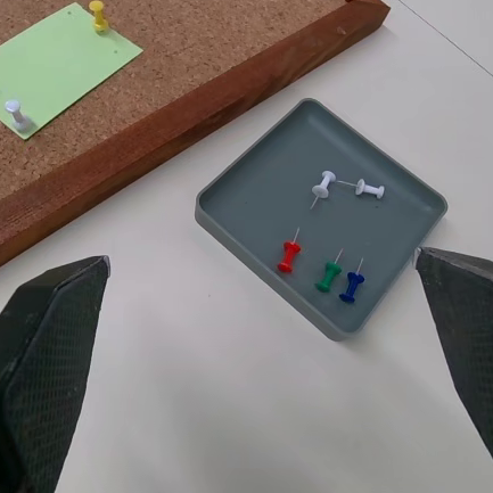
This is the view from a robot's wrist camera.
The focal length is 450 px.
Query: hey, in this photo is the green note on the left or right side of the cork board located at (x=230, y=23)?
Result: Left.
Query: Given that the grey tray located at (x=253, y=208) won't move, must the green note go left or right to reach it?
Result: Right.
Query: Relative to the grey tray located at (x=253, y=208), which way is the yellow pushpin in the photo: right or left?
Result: Left.
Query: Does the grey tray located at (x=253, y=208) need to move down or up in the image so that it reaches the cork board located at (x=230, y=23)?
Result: Up.
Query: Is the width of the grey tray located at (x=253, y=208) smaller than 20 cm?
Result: Yes.
